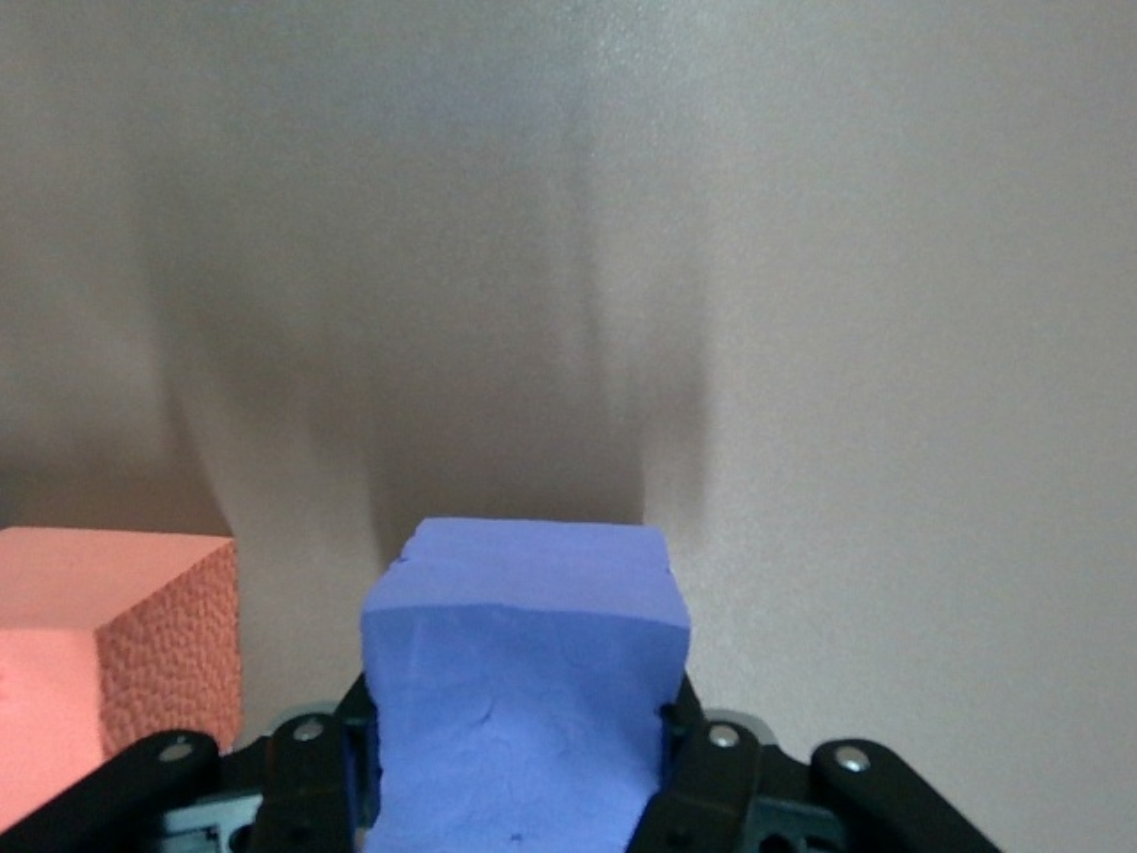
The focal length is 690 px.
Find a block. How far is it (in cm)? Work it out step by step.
Location: (526, 644)
Edge pixels: (368, 685), (679, 685)
Span in pixels = 679 - 368 = 311 px
Actual span ≈ 5.5 cm
Distance = focal length * actual span / span in pixels = 690 * 5.5 / 311 = 12.2 cm
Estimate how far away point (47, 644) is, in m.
0.131
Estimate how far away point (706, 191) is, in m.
0.175
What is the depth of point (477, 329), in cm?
18.0
